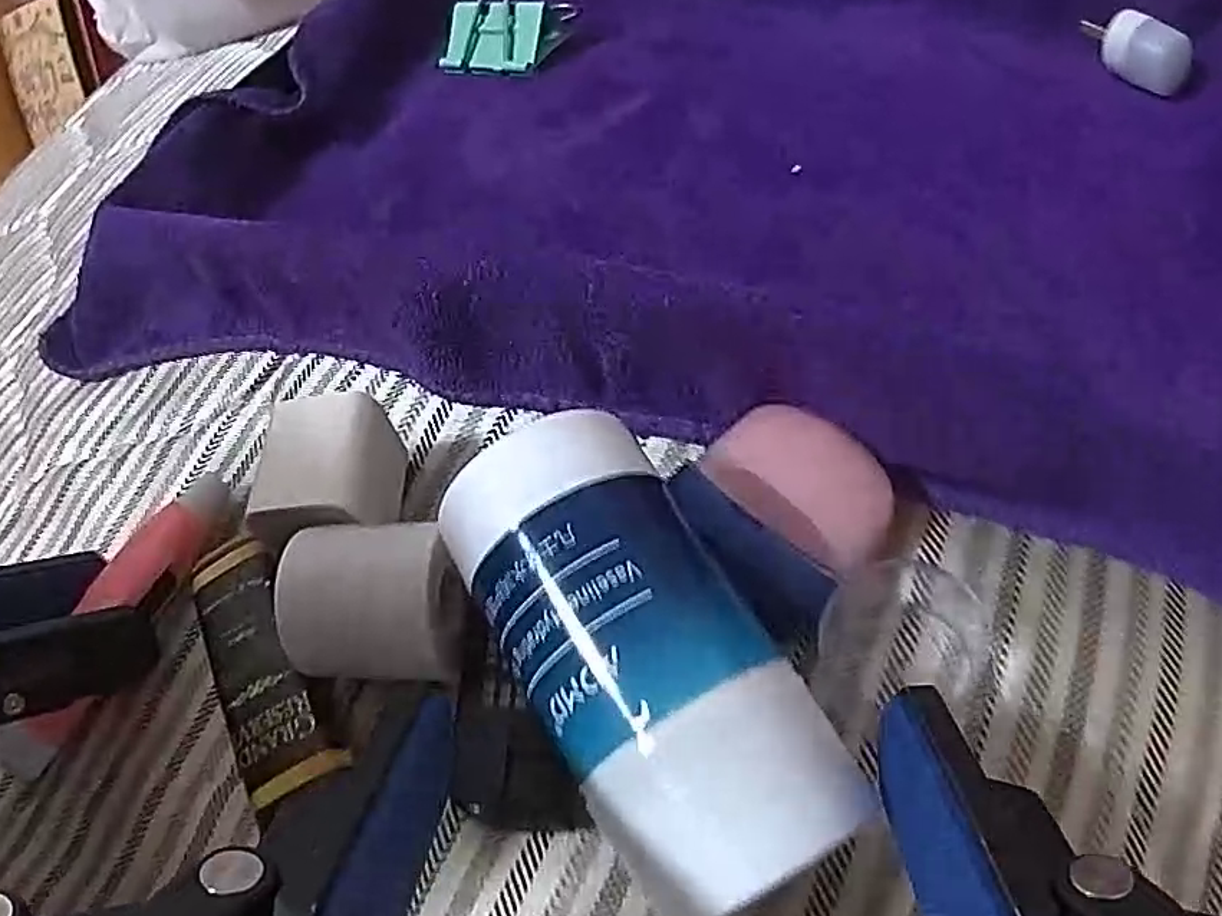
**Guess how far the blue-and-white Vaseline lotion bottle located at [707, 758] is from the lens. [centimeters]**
It's 10.7 cm away.

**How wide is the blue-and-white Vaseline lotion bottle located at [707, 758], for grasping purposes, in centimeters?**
About 3.3 cm.

